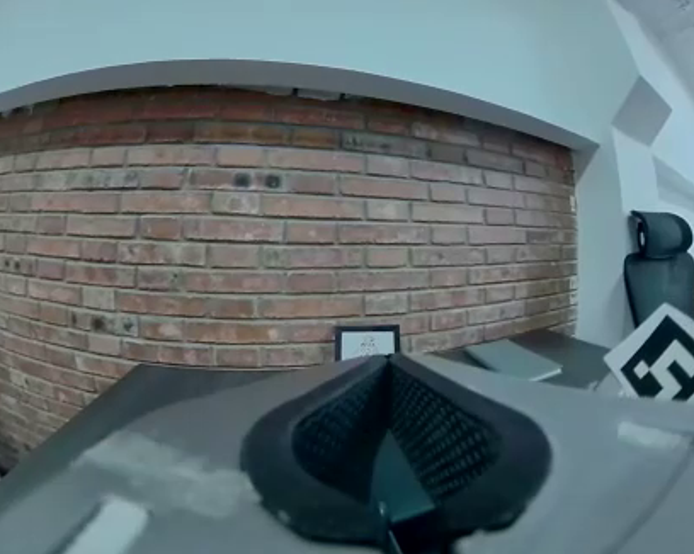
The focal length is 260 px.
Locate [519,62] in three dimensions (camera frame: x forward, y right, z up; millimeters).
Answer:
(463, 487, 592)

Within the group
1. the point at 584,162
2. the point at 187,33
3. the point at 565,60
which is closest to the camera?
the point at 187,33

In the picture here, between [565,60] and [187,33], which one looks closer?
[187,33]

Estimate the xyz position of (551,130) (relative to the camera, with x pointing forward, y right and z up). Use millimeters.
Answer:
(547, 623, 422)

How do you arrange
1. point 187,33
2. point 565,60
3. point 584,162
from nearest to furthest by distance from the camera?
point 187,33 → point 565,60 → point 584,162

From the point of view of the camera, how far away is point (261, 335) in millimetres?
591

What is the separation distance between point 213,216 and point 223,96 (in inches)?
11.61

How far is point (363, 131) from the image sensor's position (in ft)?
1.843

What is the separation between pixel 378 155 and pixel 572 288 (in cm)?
85.0

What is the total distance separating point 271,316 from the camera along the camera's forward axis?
1.934 ft

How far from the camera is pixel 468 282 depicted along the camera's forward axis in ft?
2.184

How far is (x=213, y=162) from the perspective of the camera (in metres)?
0.518

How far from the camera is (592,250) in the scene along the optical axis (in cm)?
67.8

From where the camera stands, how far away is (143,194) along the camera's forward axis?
1.645 ft

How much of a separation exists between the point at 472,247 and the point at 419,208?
19.3 centimetres

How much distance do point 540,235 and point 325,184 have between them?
2.298 feet

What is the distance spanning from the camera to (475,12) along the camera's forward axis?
1.376ft

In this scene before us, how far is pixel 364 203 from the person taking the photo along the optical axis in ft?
1.932

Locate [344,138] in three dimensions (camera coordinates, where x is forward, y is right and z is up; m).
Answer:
(0.557, -0.012, 0.331)

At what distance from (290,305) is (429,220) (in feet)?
1.312

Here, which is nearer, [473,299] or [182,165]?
[182,165]

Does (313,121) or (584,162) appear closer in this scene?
(313,121)

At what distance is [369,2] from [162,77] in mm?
513
